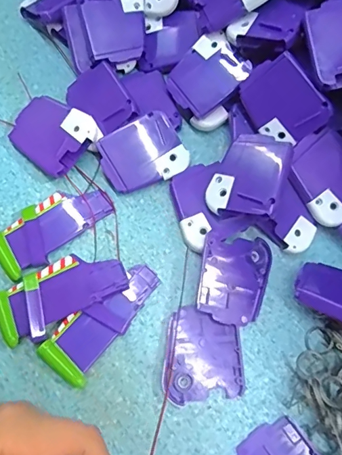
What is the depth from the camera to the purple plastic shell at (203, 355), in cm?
29.7
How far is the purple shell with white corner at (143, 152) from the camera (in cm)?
33.3
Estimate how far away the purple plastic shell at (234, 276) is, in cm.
30.7
